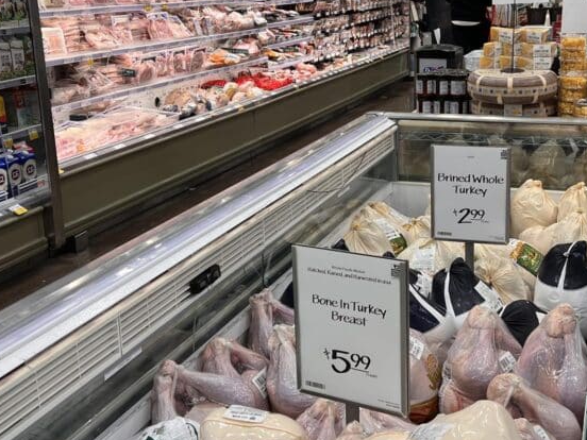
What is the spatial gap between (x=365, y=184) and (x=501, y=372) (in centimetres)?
123

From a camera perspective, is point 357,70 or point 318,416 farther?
point 357,70

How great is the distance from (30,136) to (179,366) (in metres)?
3.48

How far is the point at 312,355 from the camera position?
143 cm

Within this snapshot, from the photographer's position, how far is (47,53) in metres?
5.12

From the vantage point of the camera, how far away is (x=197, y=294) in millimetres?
1700

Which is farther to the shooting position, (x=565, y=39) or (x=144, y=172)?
(x=144, y=172)

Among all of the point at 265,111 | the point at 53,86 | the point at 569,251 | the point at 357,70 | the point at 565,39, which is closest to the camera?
the point at 569,251

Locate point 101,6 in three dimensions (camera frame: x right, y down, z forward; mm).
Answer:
(-1340, -1498, 5639)

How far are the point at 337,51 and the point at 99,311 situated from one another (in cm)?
887

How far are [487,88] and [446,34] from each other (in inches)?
258

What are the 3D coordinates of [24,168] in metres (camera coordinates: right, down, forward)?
(-1.55, -0.30, 4.74)

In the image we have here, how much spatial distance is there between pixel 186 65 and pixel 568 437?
5814 millimetres

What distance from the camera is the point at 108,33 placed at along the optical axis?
5.79 metres

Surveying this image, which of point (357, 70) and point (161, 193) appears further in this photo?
point (357, 70)

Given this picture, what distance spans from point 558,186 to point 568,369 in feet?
4.72

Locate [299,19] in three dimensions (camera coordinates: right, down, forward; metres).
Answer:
(0.07, -2.27, 8.90)

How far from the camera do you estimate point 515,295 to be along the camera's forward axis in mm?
2185

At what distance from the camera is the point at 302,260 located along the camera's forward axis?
1.40 metres

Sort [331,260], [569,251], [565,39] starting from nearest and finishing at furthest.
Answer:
[331,260] < [569,251] < [565,39]

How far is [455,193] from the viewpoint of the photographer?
212cm

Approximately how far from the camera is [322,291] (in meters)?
1.38

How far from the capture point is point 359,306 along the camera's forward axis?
135 cm
